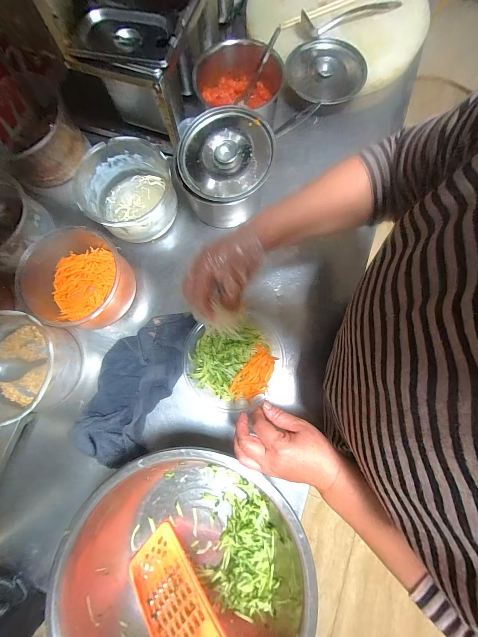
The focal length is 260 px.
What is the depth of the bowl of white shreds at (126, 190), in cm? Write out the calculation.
Edge pixels: (126, 136), (126, 241)
Physical size ≈ 20.6 cm
Size in the image = 241 - 136 = 105 px
Distance = focal length · physical size / size in the image = 260 · 20.6 / 105 = 51.0 cm
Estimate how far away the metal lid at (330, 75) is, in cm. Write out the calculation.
Edge pixels: (283, 71), (367, 71)
Physical size ≈ 18.2 cm
Size in the image = 367 - 283 = 84 px
Distance = focal length · physical size / size in the image = 260 · 18.2 / 84 = 56.3 cm
